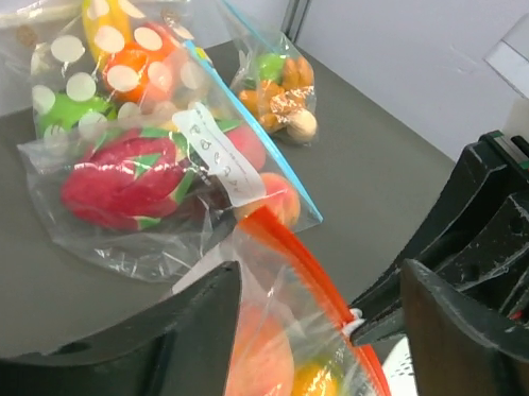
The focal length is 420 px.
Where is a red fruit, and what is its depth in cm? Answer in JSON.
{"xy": [245, 141], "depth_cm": 44.2}
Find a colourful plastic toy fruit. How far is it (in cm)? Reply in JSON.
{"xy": [133, 179], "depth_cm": 38.2}
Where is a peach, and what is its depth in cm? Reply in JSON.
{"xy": [282, 200], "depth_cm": 45.0}
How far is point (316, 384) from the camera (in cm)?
24.5
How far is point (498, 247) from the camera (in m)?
0.184
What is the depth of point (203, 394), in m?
0.106
